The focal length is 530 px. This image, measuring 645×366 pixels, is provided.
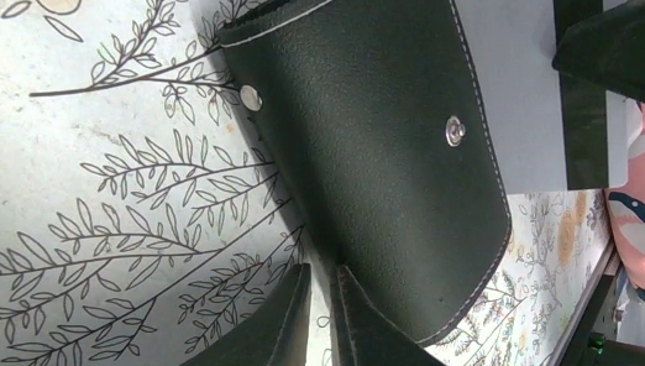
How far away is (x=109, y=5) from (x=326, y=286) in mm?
96

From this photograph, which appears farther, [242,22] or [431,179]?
[431,179]

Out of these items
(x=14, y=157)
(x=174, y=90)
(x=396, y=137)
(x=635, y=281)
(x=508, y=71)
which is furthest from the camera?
(x=635, y=281)

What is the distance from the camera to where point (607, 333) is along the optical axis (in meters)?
0.43

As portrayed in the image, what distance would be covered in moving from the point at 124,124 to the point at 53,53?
0.02 metres

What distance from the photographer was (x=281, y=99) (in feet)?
0.41

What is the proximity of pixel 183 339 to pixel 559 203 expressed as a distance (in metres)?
0.29

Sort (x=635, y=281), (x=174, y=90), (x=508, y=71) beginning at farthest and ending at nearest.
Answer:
(x=635, y=281) > (x=508, y=71) > (x=174, y=90)

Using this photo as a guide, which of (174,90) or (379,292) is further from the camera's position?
(379,292)

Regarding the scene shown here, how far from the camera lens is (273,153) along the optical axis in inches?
5.36

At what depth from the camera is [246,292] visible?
137 mm

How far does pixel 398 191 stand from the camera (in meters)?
0.14

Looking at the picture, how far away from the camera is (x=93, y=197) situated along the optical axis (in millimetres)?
105

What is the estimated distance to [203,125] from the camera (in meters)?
0.12

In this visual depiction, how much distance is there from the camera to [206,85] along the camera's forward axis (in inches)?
4.94

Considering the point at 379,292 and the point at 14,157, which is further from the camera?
the point at 379,292

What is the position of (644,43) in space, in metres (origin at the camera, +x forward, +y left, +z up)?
(0.144, -0.088, 0.038)

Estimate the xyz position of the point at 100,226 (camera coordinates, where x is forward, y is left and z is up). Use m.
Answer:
(0.106, 0.044, -0.009)

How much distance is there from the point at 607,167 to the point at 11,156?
0.17 m

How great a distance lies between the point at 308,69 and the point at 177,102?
1.19 inches

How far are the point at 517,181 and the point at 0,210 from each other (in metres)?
0.15

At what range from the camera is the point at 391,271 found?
0.484 ft

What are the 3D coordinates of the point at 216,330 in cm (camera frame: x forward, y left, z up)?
(12.9, 2.6, -3.6)
